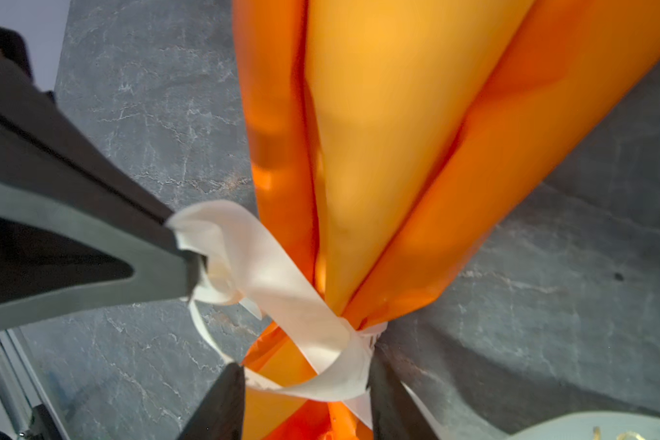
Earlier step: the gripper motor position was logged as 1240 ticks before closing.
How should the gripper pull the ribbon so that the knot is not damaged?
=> Slowly and gently
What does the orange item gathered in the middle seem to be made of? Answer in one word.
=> Fabric
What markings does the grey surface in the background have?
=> Pale, crack-like veins
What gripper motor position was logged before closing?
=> The logged gripper motor position was 1240 ticks.
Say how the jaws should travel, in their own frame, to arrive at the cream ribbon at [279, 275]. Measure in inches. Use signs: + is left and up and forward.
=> 0.3, 0.9, 0.6
